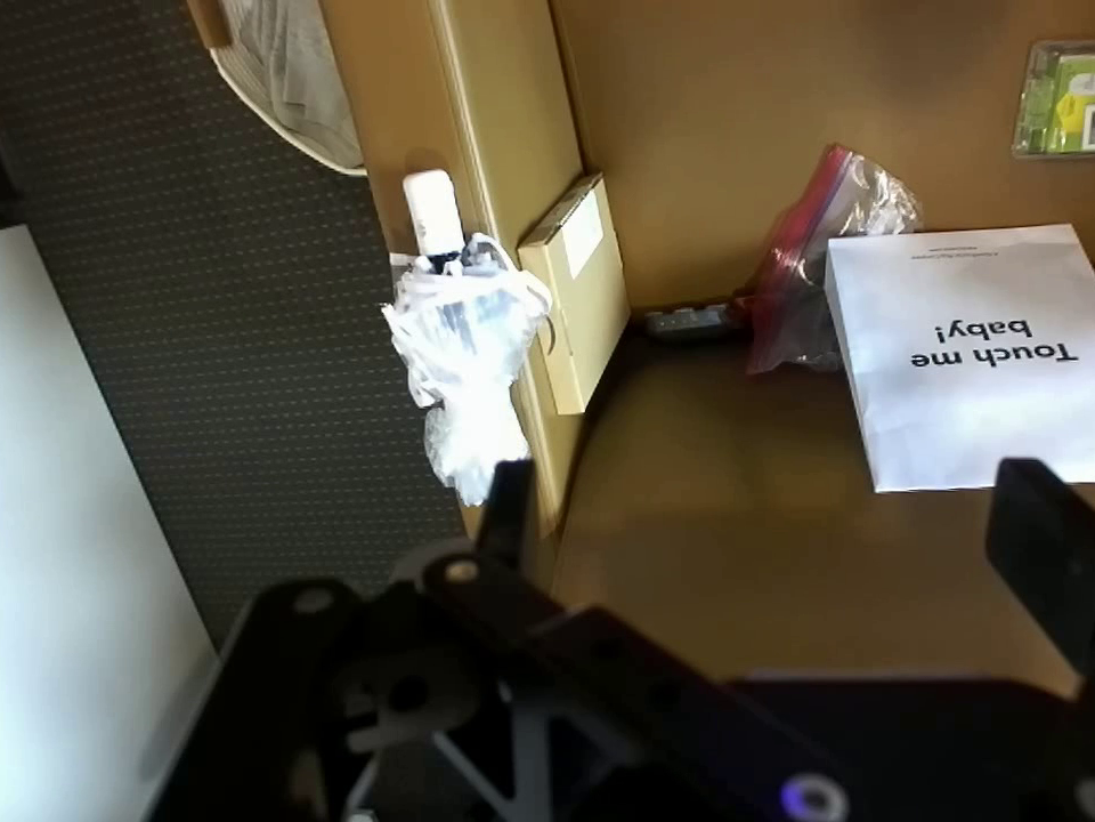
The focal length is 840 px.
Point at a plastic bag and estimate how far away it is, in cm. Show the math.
Location: (859, 201)
Edge pixels: (766, 372), (880, 168)
Size in the image = sqrt((880 - 766)**2 + (372 - 168)**2) = 234 px
Real size ~ 22.6 cm
Distance from the camera = focal length * real size / size in the image = 840 * 22.6 / 234 = 81.1 cm
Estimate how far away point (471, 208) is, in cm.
66.6
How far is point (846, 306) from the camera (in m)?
0.782
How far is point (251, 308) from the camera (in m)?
1.657
